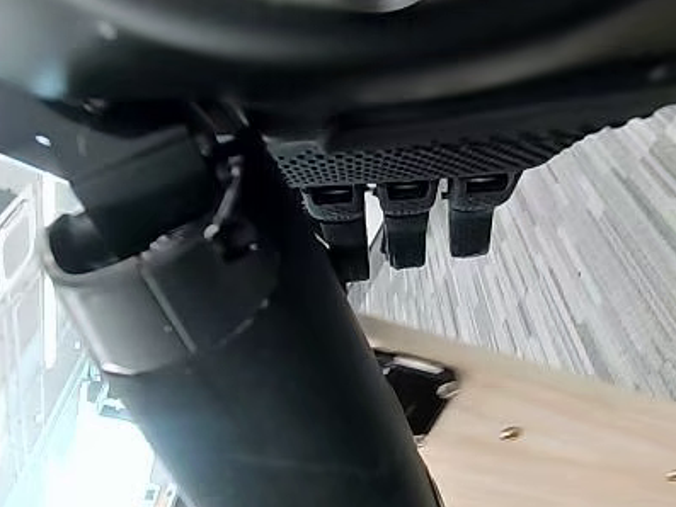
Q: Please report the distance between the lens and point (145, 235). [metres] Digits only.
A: 0.060
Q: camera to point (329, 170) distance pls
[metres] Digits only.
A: 0.077
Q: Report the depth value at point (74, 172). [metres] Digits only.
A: 0.058
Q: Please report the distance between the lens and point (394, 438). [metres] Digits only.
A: 0.076
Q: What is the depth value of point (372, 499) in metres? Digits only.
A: 0.071
